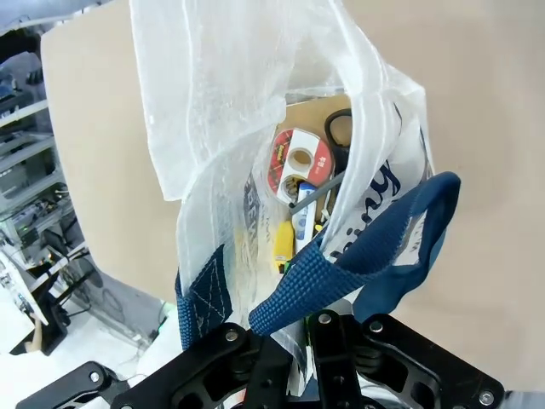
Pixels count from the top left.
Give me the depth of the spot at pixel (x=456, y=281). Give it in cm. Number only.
35
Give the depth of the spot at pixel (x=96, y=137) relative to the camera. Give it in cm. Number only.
48
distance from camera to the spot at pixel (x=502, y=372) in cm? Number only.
38
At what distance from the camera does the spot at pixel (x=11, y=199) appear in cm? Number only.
154
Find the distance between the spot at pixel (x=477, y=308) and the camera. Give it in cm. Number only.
35
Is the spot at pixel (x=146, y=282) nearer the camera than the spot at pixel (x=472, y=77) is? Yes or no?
No.
